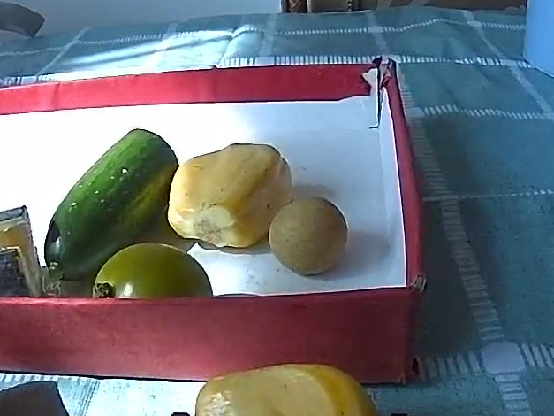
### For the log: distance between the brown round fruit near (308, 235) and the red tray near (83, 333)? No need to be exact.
3 inches.

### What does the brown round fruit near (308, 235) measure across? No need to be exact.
1 inch.

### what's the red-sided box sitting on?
a checked tablecloth

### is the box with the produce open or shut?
The box is open at the top.

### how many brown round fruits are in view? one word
One

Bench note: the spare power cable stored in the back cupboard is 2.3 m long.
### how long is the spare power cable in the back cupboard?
The spare power cable is 2.3 m long.

